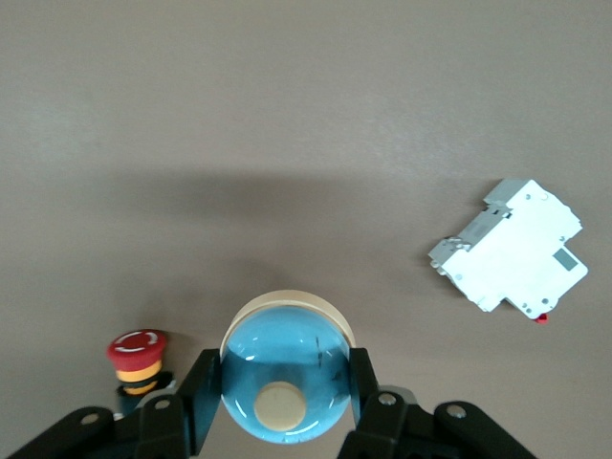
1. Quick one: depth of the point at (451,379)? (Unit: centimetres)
27.0
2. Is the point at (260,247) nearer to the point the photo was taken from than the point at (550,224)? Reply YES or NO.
NO.
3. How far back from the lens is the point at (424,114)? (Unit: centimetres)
24.2
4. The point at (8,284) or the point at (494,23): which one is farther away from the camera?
point at (8,284)
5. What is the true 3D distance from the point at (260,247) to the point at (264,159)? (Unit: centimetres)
6.2
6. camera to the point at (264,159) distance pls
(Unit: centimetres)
25.4
